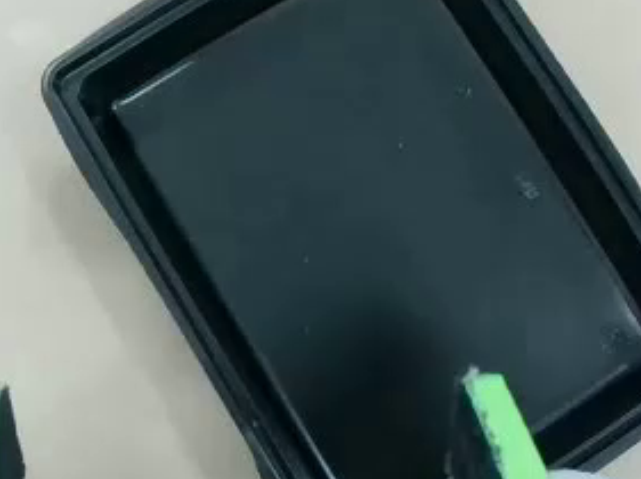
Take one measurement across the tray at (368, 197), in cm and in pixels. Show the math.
Physical size ≈ 13.5 cm
Opposite edges: (190, 343), (583, 108)
Size in pixels = √((583 - 190)² + (343 - 108)²) = 458 px
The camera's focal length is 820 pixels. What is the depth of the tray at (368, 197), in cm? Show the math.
Distance = focal length · physical size / size in pixels = 820 · 13.5 / 458 = 24.2 cm
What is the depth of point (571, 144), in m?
0.236
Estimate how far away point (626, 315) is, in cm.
24.2
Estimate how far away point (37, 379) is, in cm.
26.4
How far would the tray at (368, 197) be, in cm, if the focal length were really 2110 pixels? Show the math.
Distance = focal length · physical size / size in pixels = 2110 · 13.5 / 458 = 62.2 cm
